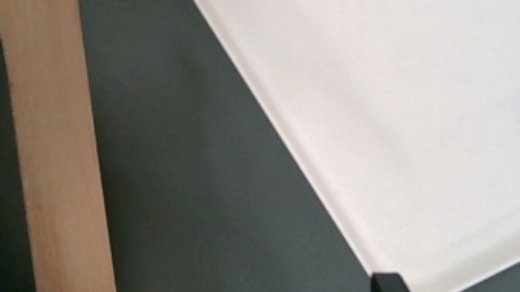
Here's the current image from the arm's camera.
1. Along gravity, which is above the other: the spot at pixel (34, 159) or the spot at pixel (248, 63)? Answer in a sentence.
Of the spot at pixel (34, 159) and the spot at pixel (248, 63), the spot at pixel (34, 159) is higher.
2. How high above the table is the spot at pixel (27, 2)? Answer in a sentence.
The spot at pixel (27, 2) is 0.181 metres above the table.
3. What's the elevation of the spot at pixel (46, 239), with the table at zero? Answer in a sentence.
The spot at pixel (46, 239) is 0.203 metres above the table.
